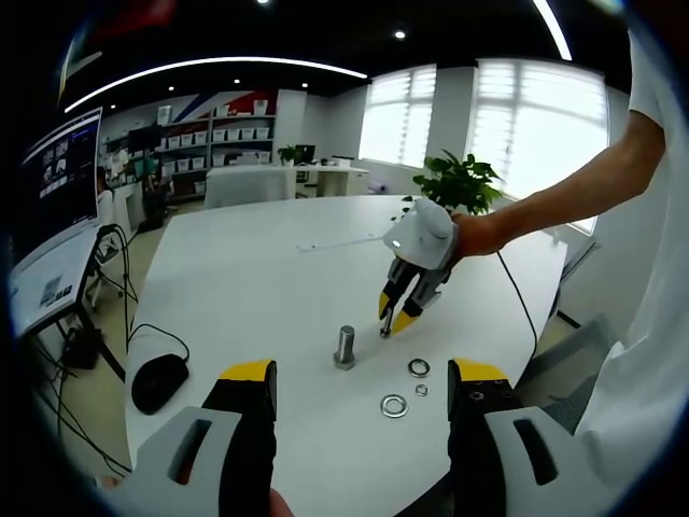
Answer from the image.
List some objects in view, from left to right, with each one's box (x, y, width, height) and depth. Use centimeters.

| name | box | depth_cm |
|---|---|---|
| white storage bin | [177, 158, 12, 14] | 327.2 |
| white storage bin | [195, 130, 13, 15] | 327.2 |
| white office chair | [205, 170, 89, 39] | 97.5 |
| white storage bin | [212, 129, 14, 13] | 352.2 |
| white storage bin | [212, 154, 13, 13] | 373.6 |
| white storage bin | [227, 129, 13, 12] | 371.4 |
| white storage bin | [253, 99, 15, 16] | 376.6 |
| green potted plant | [278, 145, 22, 22] | 305.0 |
| silver metal bolt | [334, 325, 21, 46] | 29.9 |
| green potted plant | [412, 150, 90, 64] | 89.0 |

